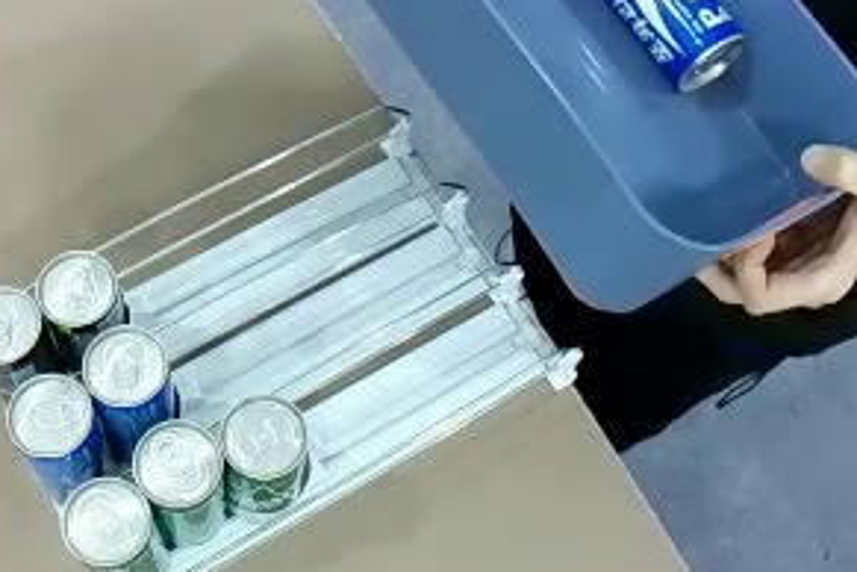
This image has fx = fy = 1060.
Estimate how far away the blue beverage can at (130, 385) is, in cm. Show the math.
Physical size: about 6.4 cm
Endpoints: (109, 329), (147, 428)
Apparent size = sqrt((147 - 109)^2 + (428 - 329)^2) = 106 px
Depth = focal length * physical size / apparent size = 1060 * 6.4 / 106 = 64.0 cm
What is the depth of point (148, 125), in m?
0.841
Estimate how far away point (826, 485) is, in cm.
176.7
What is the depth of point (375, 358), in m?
0.781
